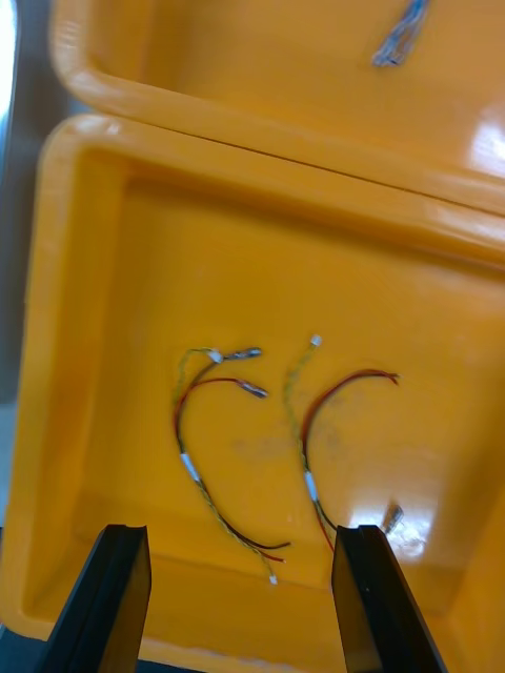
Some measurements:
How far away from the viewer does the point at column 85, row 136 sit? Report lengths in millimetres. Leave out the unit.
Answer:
181
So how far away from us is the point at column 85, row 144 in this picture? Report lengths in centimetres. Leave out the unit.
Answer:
18.2
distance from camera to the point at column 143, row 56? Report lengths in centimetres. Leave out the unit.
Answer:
22.9
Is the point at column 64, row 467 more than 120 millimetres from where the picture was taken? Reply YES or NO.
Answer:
YES
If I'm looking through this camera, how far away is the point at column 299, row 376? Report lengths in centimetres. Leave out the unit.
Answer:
27.7
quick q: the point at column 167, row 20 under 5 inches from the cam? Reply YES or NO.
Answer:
NO
